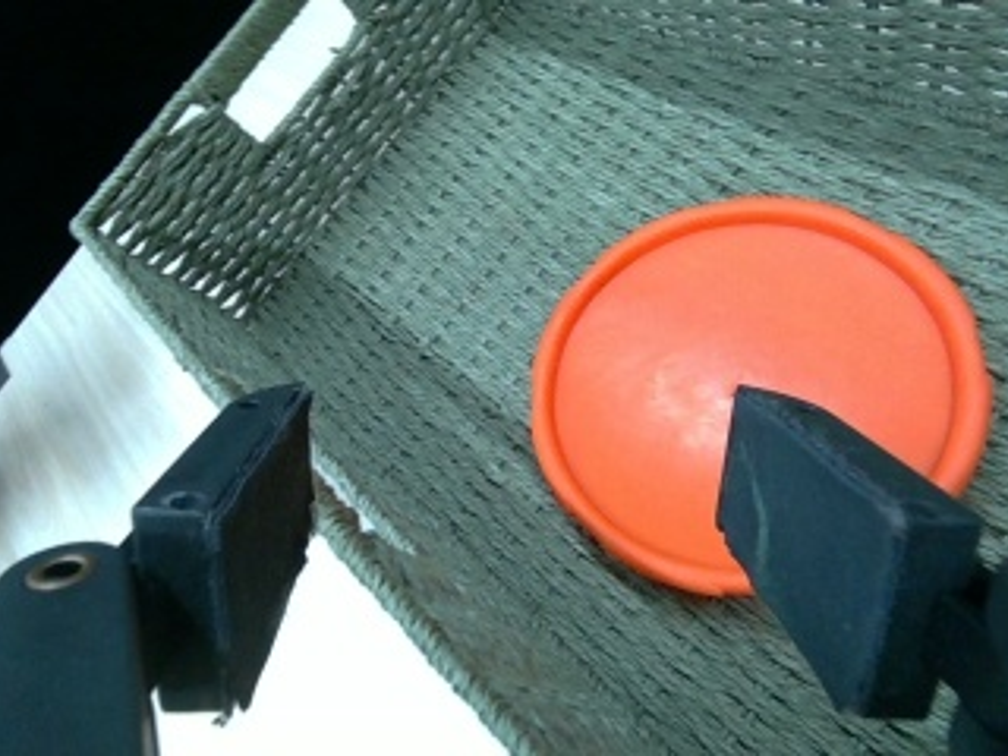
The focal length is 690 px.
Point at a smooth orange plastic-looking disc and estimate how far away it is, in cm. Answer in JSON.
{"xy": [763, 291], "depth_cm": 25.4}
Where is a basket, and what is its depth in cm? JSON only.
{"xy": [351, 256], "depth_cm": 38.4}
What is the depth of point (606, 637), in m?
0.250
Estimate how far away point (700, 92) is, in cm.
31.6
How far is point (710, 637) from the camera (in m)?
0.234
